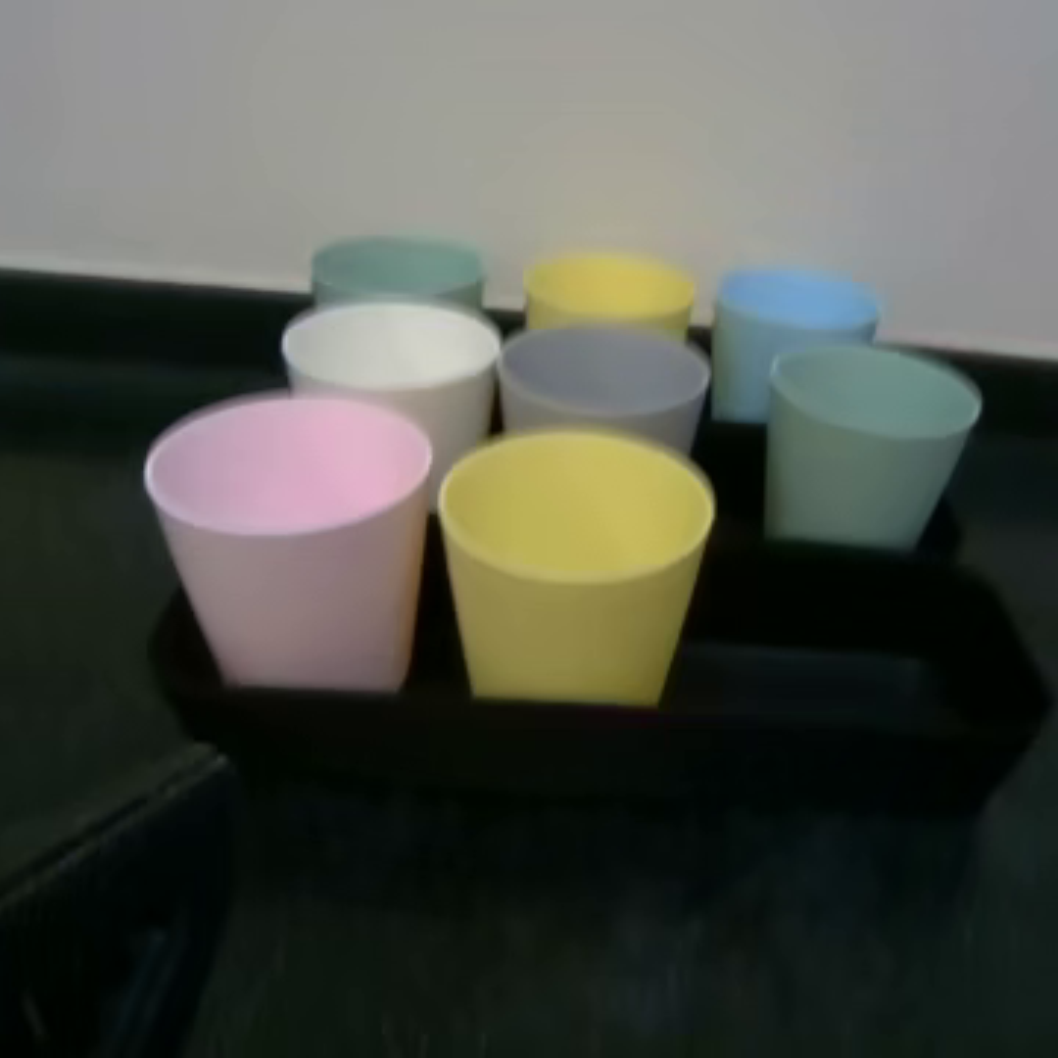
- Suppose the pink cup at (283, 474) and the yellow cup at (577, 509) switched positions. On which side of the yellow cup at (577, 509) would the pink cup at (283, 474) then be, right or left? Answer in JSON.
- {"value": "right"}
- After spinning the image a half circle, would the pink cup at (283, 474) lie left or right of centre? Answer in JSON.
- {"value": "right"}
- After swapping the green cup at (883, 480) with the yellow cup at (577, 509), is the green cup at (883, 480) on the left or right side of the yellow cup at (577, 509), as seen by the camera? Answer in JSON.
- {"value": "left"}
